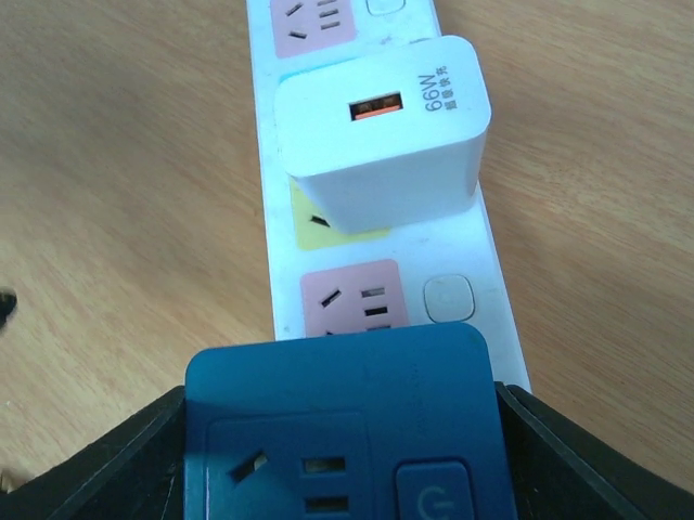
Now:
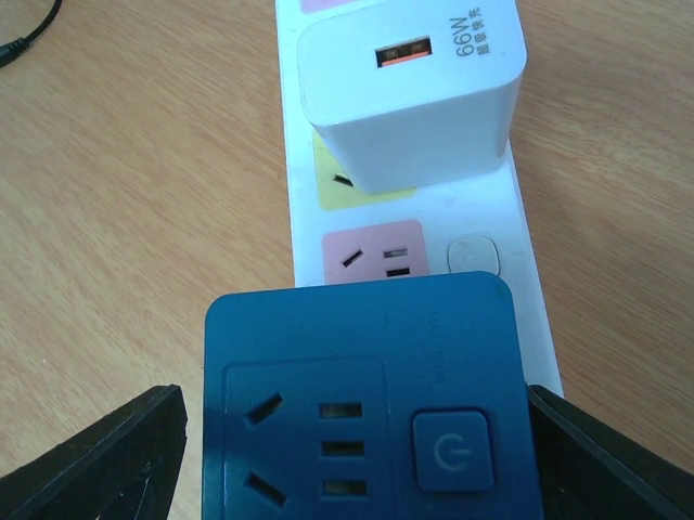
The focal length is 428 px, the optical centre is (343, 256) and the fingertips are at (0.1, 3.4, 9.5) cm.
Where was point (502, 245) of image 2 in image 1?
[476, 283]
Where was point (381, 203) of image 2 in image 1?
[357, 243]
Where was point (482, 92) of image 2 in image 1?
[451, 145]
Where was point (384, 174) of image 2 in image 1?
[360, 217]
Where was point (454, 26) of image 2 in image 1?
[423, 83]
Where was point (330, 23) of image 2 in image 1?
[305, 77]
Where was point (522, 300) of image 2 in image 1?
[497, 339]
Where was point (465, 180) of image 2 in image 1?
[438, 220]
